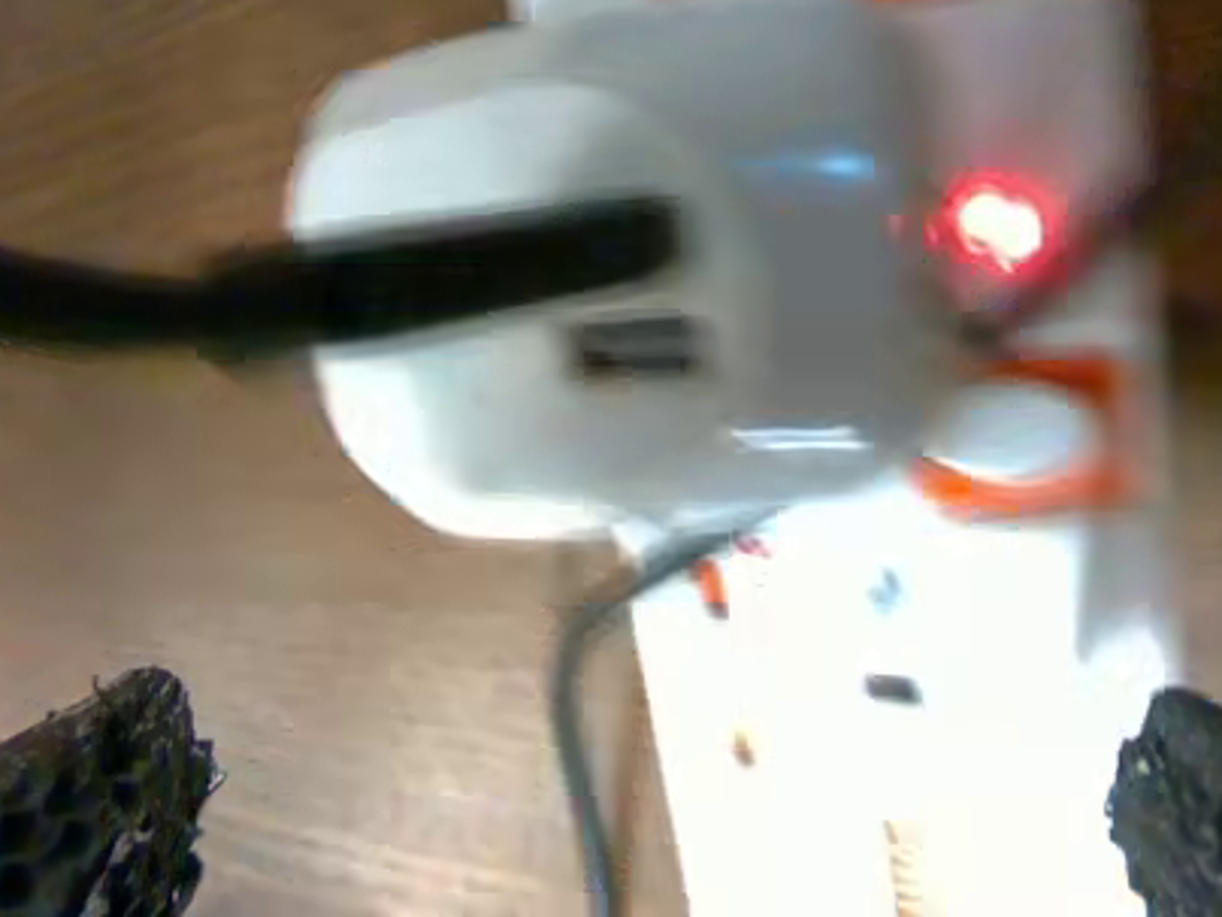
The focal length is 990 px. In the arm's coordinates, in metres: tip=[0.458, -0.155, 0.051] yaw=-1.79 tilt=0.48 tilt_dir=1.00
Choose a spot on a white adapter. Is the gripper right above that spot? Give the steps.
White adapter: at (573, 428)
Spot straight below the gripper: (781, 593)
Error right in the picture ≈ -0.008 m
Error up in the picture ≈ 0.030 m
Picture right, in the arm's axes = (cos(yaw), sin(yaw)) = (cos(-1.79), sin(-1.79)) = (-0.217, -0.976)
Picture up, in the arm's axes = (-sin(yaw), cos(yaw)) = (0.976, -0.217)
Move = error right × picture right + error up × picture up = -0.008 × (-0.217, -0.976) + 0.030 × (0.976, -0.217) = (0.031, 0.001) m
New position = tip + move = (0.458, -0.155) + (0.031, 0.001) = (0.489, -0.154) m
Distance to move = √(0.031² + 0.001²) = 0.031 m
Lined up (within 0.02 m)? 0.031 ≥ 0.02, so no
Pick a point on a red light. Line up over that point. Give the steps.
Red light: at (999, 222)
Spot straight below the gripper: (781, 593)
Error right in the picture ≈ 0.022 m
Error up in the picture ≈ 0.047 m
Picture right, in the arm's axes = (cos(yaw), sin(yaw)) = (cos(-1.79), sin(-1.79)) = (-0.217, -0.976)
Picture up, in the arm's axes = (-sin(yaw), cos(yaw)) = (0.976, -0.217)
Move = error right × picture right + error up × picture up = 0.022 × (-0.217, -0.976) + 0.047 × (0.976, -0.217) = (0.041, -0.032) m
New position = tip + move = (0.458, -0.155) + (0.041, -0.032) = (0.499, -0.187) m
Distance to move = √(0.041² + (-0.032)²) = 0.052 m
Lined up already (within 0.02 m)? 0.052 ≥ 0.02, so no
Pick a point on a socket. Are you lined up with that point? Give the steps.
Socket: at (896, 691)
Spot straight below the gripper: (781, 593)
Error right in the picture ≈ 0.015 m
Error up in the picture ≈ -0.009 m
Picture right, in the arm's axes = (cos(yaw), sin(yaw)) = (cos(-1.79), sin(-1.79)) = (-0.217, -0.976)
Picture up, in the arm's axes = (-sin(yaw), cos(yaw)) = (0.976, -0.217)
Move = error right × picture right + error up × picture up = 0.015 × (-0.217, -0.976) + (-0.009) × (0.976, -0.217) = (-0.012, -0.013) m
New position = tip + move = (0.458, -0.155) + (-0.012, -0.013) = (0.446, -0.168) m
Distance to move = √((-0.012)² + (-0.013)²) = 0.018 m
Lined up (within 0.02 m)? 0.018 < 0.02, so yes
